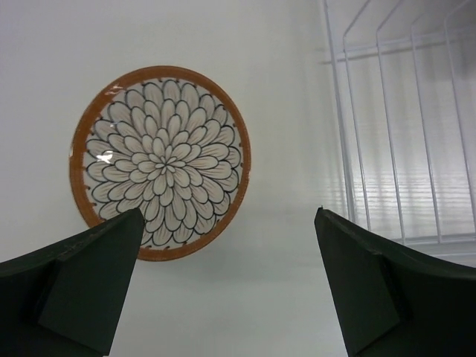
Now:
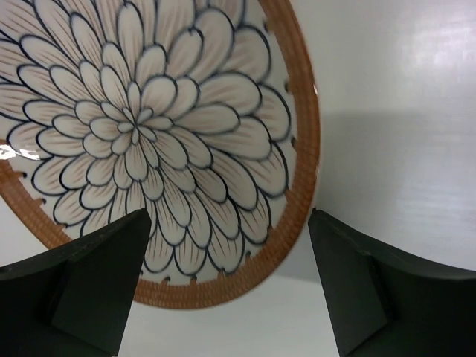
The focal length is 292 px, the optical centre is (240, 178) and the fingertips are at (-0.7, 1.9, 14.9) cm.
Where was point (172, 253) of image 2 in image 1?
[171, 235]
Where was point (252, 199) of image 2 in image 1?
[221, 197]
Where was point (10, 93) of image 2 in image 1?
[98, 145]
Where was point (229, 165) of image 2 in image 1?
[211, 183]
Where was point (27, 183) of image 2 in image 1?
[89, 193]
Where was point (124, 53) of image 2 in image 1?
[169, 133]
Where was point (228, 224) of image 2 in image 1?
[207, 213]
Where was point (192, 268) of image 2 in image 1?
[184, 239]
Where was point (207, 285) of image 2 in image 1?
[194, 243]
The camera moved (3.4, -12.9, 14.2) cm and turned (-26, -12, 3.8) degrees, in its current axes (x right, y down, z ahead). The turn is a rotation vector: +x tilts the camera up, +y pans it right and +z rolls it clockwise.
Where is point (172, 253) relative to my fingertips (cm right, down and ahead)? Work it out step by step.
Same point in image 1: (171, 235)
Lens distortion: small
Without the rotation = (171, 235) rotated by (26, 12, -3.8) degrees = (233, 102)
Disparity in y = 102 − 253 = -151 px
Pixels from centre = 102 − 178 = -76 px
Depth = (focal length × move down − pixels from centre × move ahead) ÷ disparity = (292 × (-12.9) − (-76) × 14.2) ÷ (-151) = (-3766.8 − (-1079.2)) ÷ (-151) = -2687.6 ÷ (-151) = 17.8 cm
Right of the camera = (x − centre x) × depth ÷ focal length = (172 − 240) × 17.8 ÷ 292 = -4.1 cm
Down from the camera = (y − centre y) × depth ÷ focal length = (253 − 178) × 17.8 ÷ 292 = 4.6 cm
Offset = (right, down, depth) − fingertips = (-4.1, 4.6, 17.8) − (-0.7, 1.9, 14.9) = (-3.4, 2.7, 2.9) cm
Between the fingers? no
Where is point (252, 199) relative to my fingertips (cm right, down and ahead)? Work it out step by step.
Same point in image 1: (221, 197)
Lens distortion: small
Without the rotation = (221, 197) rotated by (26, 12, -3.8) degrees = (281, 57)
Disparity in y = 57 − 199 = -142 px
Pixels from centre = 57 − 178 = -121 px
Depth = (focal length × move down − pixels from centre × move ahead) ÷ disparity = (292 × (-12.9) − (-121) × 14.2) ÷ (-142) = (-3766.8 − (-1718.2)) ÷ (-142) = -2048.6 ÷ (-142) = 14.4 cm
Right of the camera = (x − centre x) × depth ÷ focal length = (252 − 240) × 14.4 ÷ 292 = 0.6 cm
Down from the camera = (y − centre y) × depth ÷ focal length = (199 − 178) × 14.4 ÷ 292 = 1.0 cm
Offset = (right, down, depth) − fingertips = (0.6, 1.0, 14.4) − (-0.7, 1.9, 14.9) = (1.3, -0.9, -0.5) cm
Between the fingers? yes
